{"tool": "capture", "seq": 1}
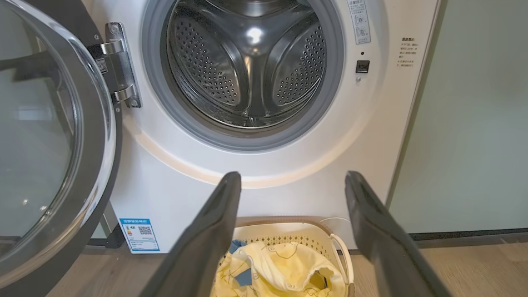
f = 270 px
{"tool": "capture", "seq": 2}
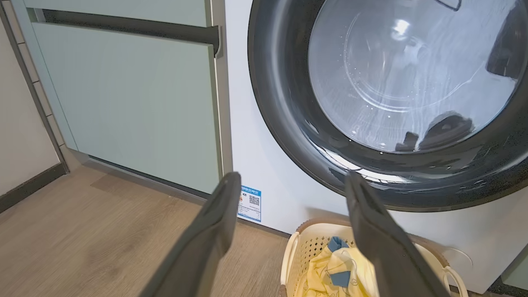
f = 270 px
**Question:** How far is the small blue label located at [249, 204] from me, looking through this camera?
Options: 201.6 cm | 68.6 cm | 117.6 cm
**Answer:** 68.6 cm

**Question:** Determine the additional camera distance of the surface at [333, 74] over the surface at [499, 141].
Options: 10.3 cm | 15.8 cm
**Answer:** 10.3 cm

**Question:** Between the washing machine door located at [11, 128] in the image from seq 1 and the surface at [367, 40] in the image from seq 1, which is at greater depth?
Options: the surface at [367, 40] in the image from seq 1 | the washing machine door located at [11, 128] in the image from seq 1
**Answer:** the surface at [367, 40] in the image from seq 1

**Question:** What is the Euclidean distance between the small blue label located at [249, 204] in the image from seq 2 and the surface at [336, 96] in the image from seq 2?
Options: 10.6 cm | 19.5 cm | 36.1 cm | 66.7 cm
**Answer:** 36.1 cm

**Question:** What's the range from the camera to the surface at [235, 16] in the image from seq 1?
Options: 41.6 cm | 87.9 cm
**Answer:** 41.6 cm

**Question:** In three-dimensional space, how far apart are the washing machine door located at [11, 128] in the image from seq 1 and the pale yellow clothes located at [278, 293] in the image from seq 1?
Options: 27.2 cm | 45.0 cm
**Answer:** 45.0 cm

